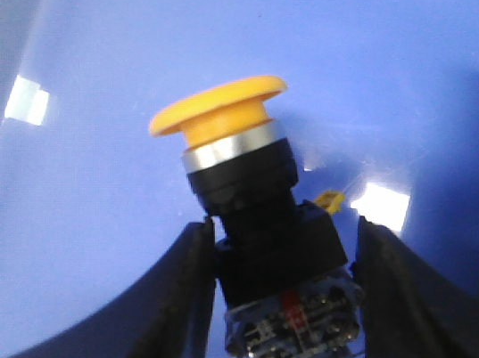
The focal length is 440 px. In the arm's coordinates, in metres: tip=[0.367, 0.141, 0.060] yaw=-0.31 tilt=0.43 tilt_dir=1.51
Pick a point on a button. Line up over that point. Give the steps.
Button: at (260, 244)
Spot straight below the gripper: (284, 280)
Error right in the image ≈ -0.006 m
Error up in the image ≈ 0.011 m
Image right, in the arm's axes = (cos(yaw), sin(yaw)) = (cos(-0.31), sin(-0.31)) = (0.952, -0.305)
Image up, in the arm's axes = (-sin(yaw), cos(yaw)) = (0.305, 0.952)
Move = error right × image right + error up × image up = -0.006 × (0.952, -0.305) + 0.011 × (0.305, 0.952) = (-0.002, 0.012) m
Target = tip + move = (0.367, 0.141) + (-0.002, 0.012) = (0.365, 0.153) m
Distance to move = √((-0.002)² + 0.012²) = 0.012 m
Lined up to begin with (within 0.02 m)? 0.012 < 0.02, so yes
